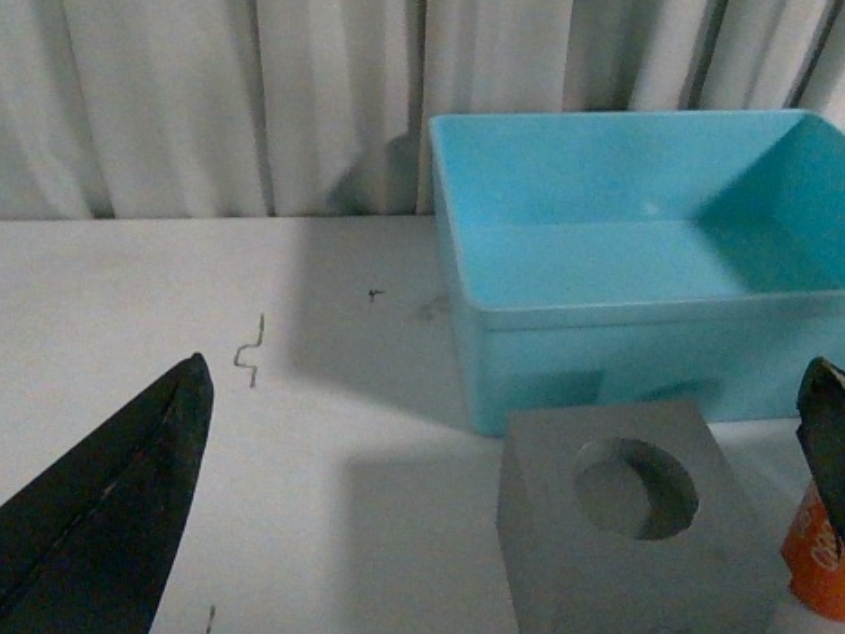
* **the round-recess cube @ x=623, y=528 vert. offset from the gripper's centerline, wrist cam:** 187 mm down
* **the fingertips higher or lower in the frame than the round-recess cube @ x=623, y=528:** higher
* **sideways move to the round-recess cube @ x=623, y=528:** 72 mm to the right
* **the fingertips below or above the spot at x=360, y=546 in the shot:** above
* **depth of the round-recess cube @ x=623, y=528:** 292 mm
